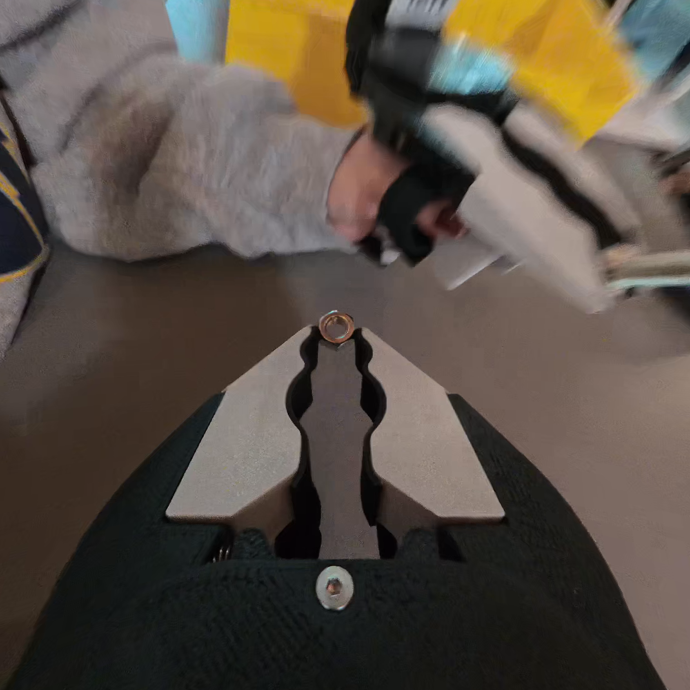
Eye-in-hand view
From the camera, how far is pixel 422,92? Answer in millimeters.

145 mm.

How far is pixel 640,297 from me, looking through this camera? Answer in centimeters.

30.8 cm.

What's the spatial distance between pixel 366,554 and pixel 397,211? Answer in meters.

0.177 m.

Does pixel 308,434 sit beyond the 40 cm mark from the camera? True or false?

False.

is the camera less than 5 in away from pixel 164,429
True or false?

False.

